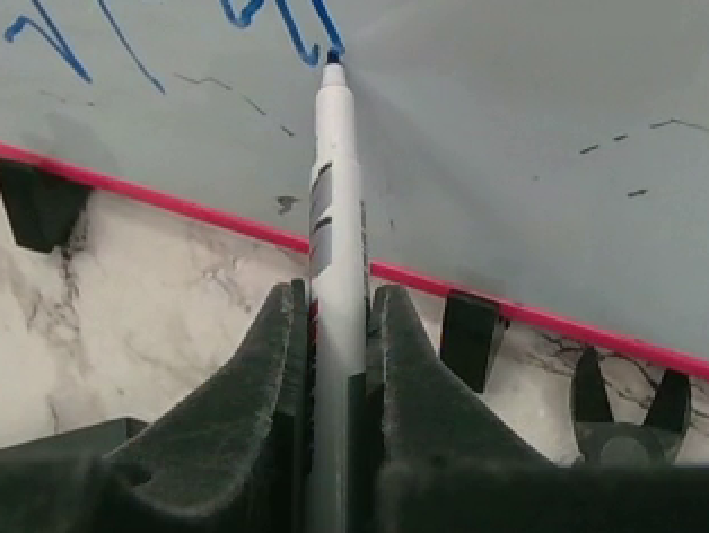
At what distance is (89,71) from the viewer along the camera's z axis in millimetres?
229

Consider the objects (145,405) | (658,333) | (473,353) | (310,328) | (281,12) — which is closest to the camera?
(310,328)

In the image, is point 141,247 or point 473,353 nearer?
point 473,353

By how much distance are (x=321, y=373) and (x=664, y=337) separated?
109mm

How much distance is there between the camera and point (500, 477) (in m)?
0.035

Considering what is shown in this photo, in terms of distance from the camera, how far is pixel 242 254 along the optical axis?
272 millimetres

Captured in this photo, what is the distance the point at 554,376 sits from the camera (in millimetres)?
235

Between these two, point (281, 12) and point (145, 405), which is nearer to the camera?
point (281, 12)

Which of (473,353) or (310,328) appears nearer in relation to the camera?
(310,328)

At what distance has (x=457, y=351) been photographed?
0.225m

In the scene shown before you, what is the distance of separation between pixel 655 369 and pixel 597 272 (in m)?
0.044

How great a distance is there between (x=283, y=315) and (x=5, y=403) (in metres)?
0.179

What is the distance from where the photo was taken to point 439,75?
175 mm

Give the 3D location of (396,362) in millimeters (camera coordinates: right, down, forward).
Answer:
(5, 11, 109)

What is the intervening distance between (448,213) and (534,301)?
32 millimetres

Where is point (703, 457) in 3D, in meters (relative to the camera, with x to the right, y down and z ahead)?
(0.087, 0.047, 0.220)

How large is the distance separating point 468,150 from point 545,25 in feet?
0.126

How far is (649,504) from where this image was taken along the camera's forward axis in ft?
0.113

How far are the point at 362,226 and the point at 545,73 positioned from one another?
4.6 cm

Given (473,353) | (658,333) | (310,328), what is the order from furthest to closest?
(473,353) → (658,333) → (310,328)

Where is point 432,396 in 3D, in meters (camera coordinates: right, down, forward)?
(0.009, 0.014, 0.098)

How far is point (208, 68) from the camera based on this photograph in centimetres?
20.7

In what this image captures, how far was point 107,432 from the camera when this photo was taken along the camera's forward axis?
237 mm
